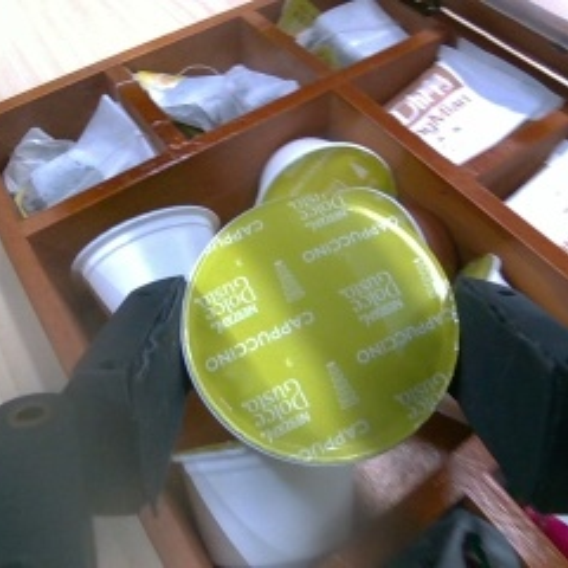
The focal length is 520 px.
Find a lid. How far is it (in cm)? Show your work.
Pixel: (320, 315)
Edge pixels: (185, 356), (452, 303)
Apparent span = sqrt((452 - 185)^2 + (356 - 303)^2) = 272 px
Physical span: about 4.8 cm
Distance from the camera = focal length * physical span / apparent span = 520 * 4.8 / 272 = 9.2 cm
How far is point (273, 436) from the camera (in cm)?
8.5
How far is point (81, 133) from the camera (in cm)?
21.1
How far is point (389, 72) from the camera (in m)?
0.203
